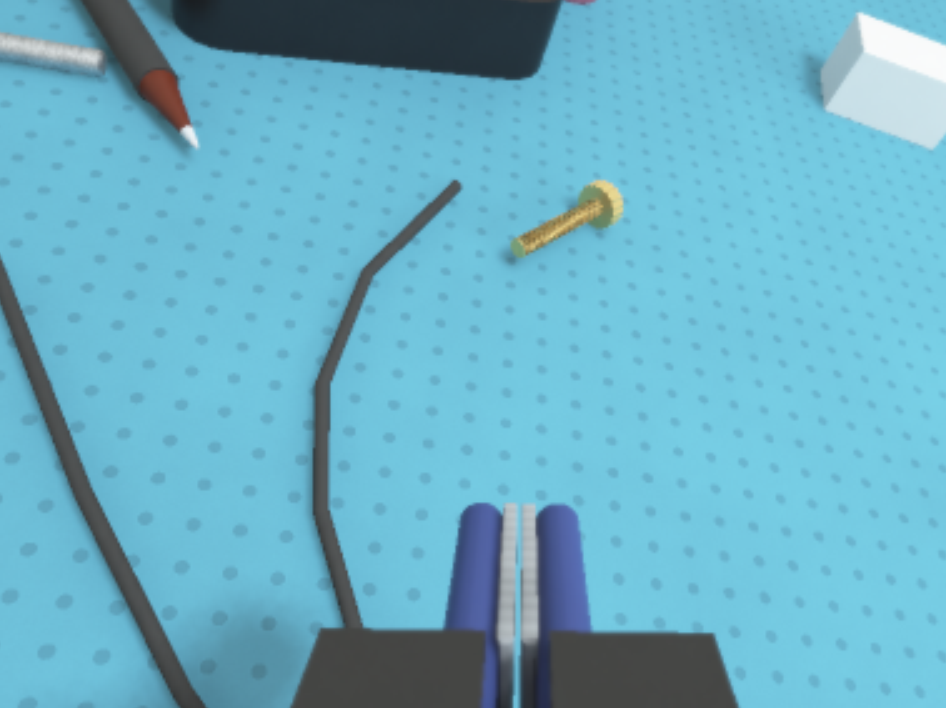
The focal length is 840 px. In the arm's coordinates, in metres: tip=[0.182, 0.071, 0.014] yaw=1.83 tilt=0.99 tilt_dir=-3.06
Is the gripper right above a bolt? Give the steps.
Bolt: pixel (589, 211)
Going straight down, the gripper lands at: (423, 702)
Gap right in the picture ≈ 0.038 m
Gap up in the picture ≈ 0.142 m
Picture right, in the arm's axes = (cos(yaw), sin(yaw)) = (cos(1.83), sin(1.83)) = (-0.256, 0.967)
Picture up, in the arm's axes = (-sin(yaw), cos(yaw)) = (-0.967, -0.256)
Move = gap right × picture right + gap up × picture up = 0.038 × (-0.256, 0.967) + 0.142 × (-0.967, -0.256) = (-0.147, 0.000) m
New position = tip + move = (0.182, 0.071) + (-0.147, 0.000) = (0.035, 0.071) m
Distance to move = √((-0.147)² + 0.000²) = 0.147 m
Lined up (within 0.02 m)? 0.147 ≥ 0.02, so no
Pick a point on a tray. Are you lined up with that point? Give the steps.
Tray: pixel (366, 3)
Going straight down, the gripper lands at: (423, 702)
Gap right in the picture ≈ -0.037 m
Gap up in the picture ≈ 0.199 m
Picture right, in the arm's axes = (cos(yaw), sin(yaw)) = (cos(1.83), sin(1.83)) = (-0.256, 0.967)
Picture up, in the arm's axes = (-sin(yaw), cos(yaw)) = (-0.967, -0.256)
Move = gap right × picture right + gap up × picture up = -0.037 × (-0.256, 0.967) + 0.199 × (-0.967, -0.256) = (-0.183, -0.087) m
New position = tip + move = (0.182, 0.071) + (-0.183, -0.087) = (-0.001, -0.016) m
Distance to move = √((-0.183)² + (-0.087)²) = 0.203 m
Lined up (within 0.02 m)? 0.203 ≥ 0.02, so no
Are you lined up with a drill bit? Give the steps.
Drill bit: pixel (1, 46)
Going straight down, the gripper lands at: (423, 702)
Gap right in the picture ≈ -0.129 m
Gap up in the picture ≈ 0.160 m
Picture right, in the arm's axes = (cos(yaw), sin(yaw)) = (cos(1.83), sin(1.83)) = (-0.256, 0.967)
Picture up, in the arm's axes = (-sin(yaw), cos(yaw)) = (-0.967, -0.256)
Move = gap right × picture right + gap up × picture up = -0.129 × (-0.256, 0.967) + 0.160 × (-0.967, -0.256) = (-0.122, -0.166) m
New position = tip + move = (0.182, 0.071) + (-0.122, -0.166) = (0.060, -0.095) m
Distance to move = √((-0.122)² + (-0.166)²) = 0.206 m
Lined up (within 0.02 m)? 0.206 ≥ 0.02, so no
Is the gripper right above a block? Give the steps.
Block: pixel (897, 81)
Going straight down, the gripper lands at: (423, 702)
Gap right in the picture ≈ 0.165 m
Gap up in the picture ≈ 0.242 m
Picture right, in the arm's axes = (cos(yaw), sin(yaw)) = (cos(1.83), sin(1.83)) = (-0.256, 0.967)
Picture up, in the arm's axes = (-sin(yaw), cos(yaw)) = (-0.967, -0.256)
Move = gap right × picture right + gap up × picture up = 0.165 × (-0.256, 0.967) + 0.242 × (-0.967, -0.256) = (-0.276, 0.098) m
New position = tip + move = (0.182, 0.071) + (-0.276, 0.098) = (-0.094, 0.169) m
Distance to move = √((-0.276)² + 0.098²) = 0.293 m
Lined up (within 0.02 m)? 0.293 ≥ 0.02, so no
